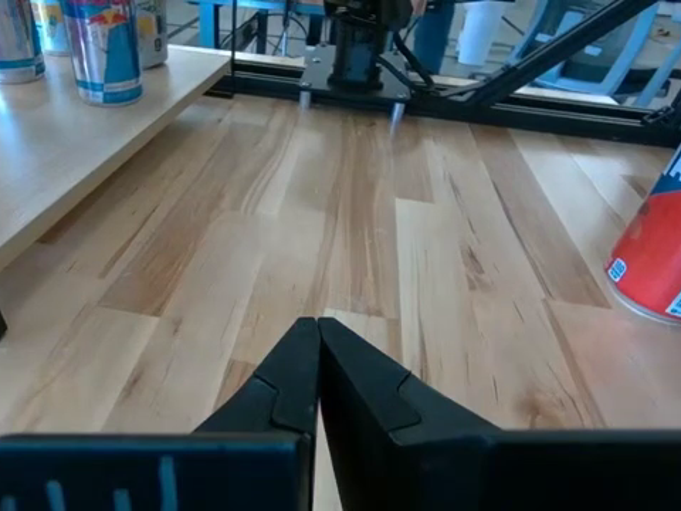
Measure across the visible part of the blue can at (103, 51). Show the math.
Physical span ≈ 5.1 cm
Edges: (72, 54), (137, 48)
Span in pixels = √((137 - 72)² + (54 - 48)²) = 65 px
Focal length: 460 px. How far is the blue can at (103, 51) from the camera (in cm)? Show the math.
Depth = focal length · physical span / span in pixels = 460 · 5.1 / 65 = 36.1 cm
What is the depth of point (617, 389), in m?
0.235
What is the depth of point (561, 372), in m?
0.242
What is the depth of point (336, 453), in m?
0.086
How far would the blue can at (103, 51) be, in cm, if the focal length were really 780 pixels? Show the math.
Depth = focal length · physical span / span in pixels = 780 · 5.1 / 65 = 61.2 cm
